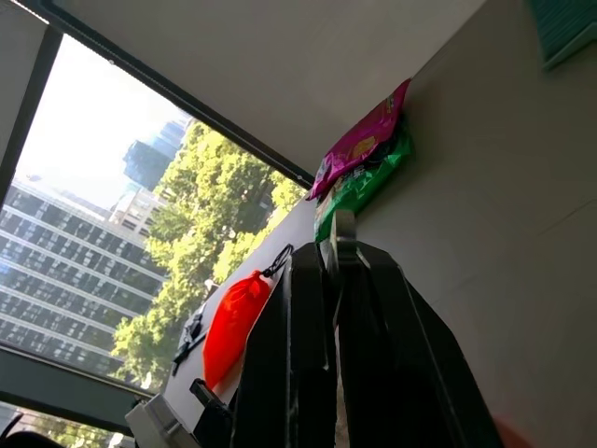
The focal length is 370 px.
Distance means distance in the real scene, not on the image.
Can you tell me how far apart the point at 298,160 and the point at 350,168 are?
0.369 m

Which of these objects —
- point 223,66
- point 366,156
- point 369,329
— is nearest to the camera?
point 369,329

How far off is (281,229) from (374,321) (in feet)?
2.305

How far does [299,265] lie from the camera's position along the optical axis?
8.1 cm

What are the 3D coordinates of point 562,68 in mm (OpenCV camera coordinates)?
(244, -143, 332)

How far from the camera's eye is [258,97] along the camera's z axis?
2.649 ft

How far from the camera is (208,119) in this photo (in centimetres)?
85.4

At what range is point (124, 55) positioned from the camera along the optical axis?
0.795 m

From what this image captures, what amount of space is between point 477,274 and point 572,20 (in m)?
0.241

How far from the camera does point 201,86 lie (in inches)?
31.80

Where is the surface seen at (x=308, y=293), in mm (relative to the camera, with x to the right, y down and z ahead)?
(3, 13, 71)

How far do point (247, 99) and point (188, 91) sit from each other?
134mm

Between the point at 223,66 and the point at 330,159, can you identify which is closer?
the point at 330,159

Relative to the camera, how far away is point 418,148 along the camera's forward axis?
1.563ft

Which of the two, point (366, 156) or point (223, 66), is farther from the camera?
point (223, 66)

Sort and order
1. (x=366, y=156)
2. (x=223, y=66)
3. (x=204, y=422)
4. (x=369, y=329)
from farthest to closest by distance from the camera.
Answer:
(x=223, y=66) → (x=366, y=156) → (x=204, y=422) → (x=369, y=329)

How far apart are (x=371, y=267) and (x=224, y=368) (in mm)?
593

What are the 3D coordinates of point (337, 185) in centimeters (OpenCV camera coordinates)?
(6.5, -6.2, 56.7)

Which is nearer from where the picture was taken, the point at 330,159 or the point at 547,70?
the point at 547,70

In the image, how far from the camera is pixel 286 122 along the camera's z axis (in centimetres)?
84.0

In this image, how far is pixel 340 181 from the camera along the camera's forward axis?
564 millimetres

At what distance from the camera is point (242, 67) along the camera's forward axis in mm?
774

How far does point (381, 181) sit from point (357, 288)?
43.4 centimetres
